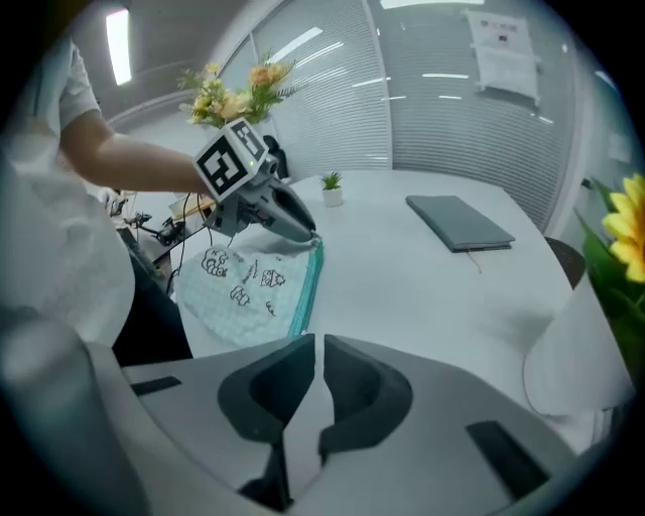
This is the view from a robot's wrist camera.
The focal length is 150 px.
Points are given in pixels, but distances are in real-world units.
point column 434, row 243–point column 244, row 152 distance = 0.295m.
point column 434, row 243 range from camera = 0.214m.
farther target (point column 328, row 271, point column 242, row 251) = Point column 242, row 251.
